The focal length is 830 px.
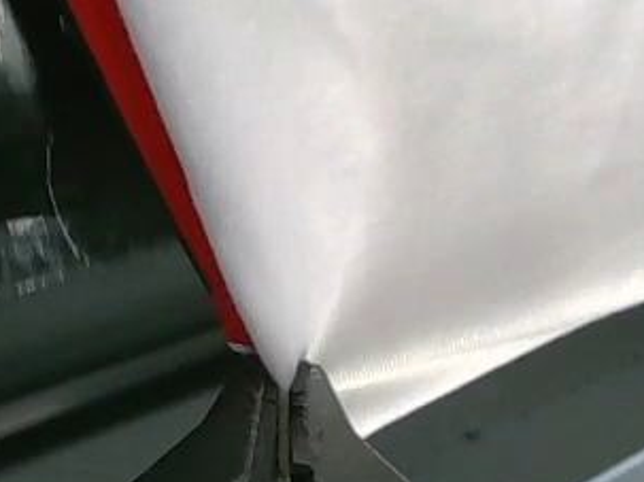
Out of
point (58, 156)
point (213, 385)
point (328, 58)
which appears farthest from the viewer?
point (213, 385)

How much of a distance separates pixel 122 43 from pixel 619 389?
251 mm

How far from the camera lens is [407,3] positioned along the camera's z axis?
14.3 centimetres

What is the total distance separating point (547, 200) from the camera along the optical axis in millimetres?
160

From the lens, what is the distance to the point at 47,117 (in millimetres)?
155

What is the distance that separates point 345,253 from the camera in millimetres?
140

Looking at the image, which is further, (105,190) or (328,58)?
(105,190)

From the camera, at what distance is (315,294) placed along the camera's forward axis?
137 millimetres

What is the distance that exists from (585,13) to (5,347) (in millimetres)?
133

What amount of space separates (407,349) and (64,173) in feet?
0.24

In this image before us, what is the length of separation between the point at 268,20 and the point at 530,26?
0.05m

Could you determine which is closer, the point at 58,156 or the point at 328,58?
the point at 328,58

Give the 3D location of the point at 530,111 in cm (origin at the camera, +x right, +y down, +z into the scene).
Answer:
(3.8, -2.4, 15.6)

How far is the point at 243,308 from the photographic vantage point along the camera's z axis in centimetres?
13.2

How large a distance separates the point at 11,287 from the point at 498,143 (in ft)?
0.33

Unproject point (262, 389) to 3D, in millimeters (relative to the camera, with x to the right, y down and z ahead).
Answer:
(-9, 22, 123)

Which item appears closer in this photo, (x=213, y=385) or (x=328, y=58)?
(x=328, y=58)

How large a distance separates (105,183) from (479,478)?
0.18 metres

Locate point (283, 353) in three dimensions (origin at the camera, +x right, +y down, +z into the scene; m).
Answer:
(-0.006, 0.018, 0.132)

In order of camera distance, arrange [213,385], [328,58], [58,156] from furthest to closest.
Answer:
[213,385]
[58,156]
[328,58]

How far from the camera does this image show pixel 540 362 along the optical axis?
0.920 ft

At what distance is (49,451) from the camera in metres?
0.19

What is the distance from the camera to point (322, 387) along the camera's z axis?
12.4 cm
